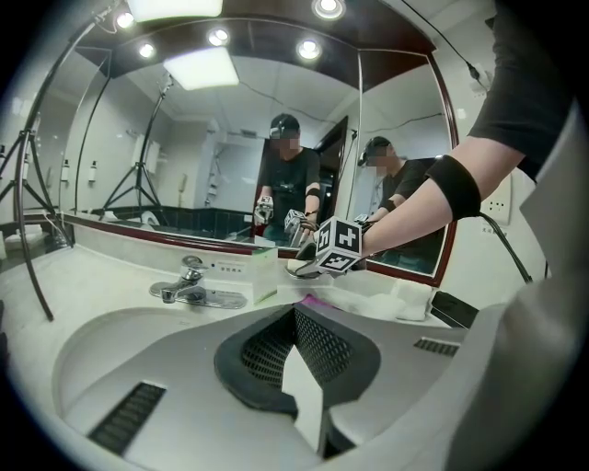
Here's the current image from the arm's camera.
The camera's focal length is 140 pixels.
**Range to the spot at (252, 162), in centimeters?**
218.8 cm.

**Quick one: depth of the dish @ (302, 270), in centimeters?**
The dish @ (302, 270) sits about 35.6 cm away.

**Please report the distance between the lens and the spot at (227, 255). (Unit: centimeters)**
Its depth is about 39.3 cm.

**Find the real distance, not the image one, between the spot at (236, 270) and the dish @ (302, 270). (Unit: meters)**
Straight line: 0.208 m.

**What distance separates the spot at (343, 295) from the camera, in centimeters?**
About 44.0 cm.

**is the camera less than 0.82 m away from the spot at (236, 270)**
Yep.

